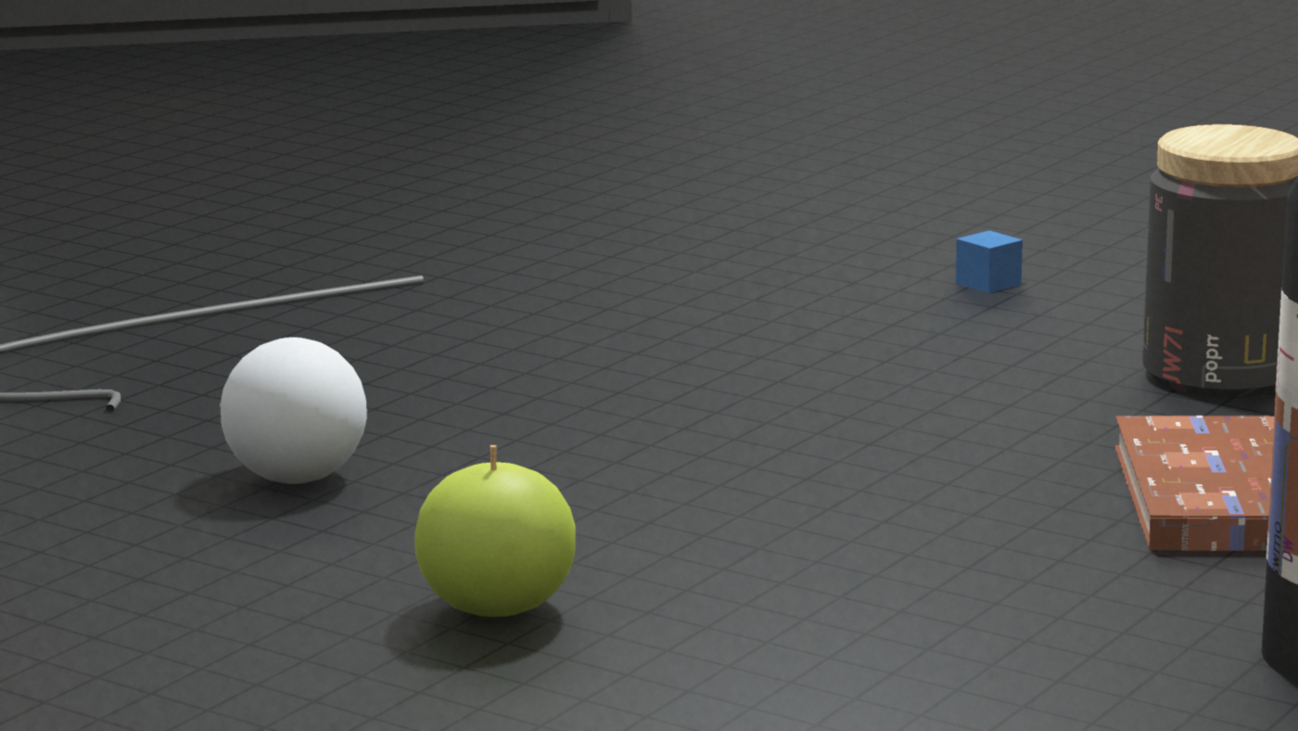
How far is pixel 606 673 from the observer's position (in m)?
1.23

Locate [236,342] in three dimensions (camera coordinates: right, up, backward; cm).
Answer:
(-21.7, 1.2, -165.0)

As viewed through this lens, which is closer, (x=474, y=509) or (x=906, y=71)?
(x=474, y=509)

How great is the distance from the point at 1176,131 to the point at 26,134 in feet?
2.83

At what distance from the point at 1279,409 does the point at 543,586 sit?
301 millimetres

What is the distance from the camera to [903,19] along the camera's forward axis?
2.44 m

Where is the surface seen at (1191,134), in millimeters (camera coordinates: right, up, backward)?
(269, 114, -1558)

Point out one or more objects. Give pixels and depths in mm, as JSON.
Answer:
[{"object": "block", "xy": [988, 262], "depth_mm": 1722}]

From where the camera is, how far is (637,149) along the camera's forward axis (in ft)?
6.71

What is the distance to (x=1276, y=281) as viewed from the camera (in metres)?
1.53

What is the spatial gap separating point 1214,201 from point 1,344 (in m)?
0.62

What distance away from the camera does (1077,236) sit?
6.028 ft

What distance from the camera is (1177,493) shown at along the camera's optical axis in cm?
137.6

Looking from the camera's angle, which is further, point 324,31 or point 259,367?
point 324,31

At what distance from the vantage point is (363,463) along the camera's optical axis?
4.818 feet

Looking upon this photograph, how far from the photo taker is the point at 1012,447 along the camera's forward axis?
148.3 cm

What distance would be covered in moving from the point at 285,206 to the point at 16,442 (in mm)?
442

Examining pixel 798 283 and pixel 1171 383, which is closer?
pixel 1171 383
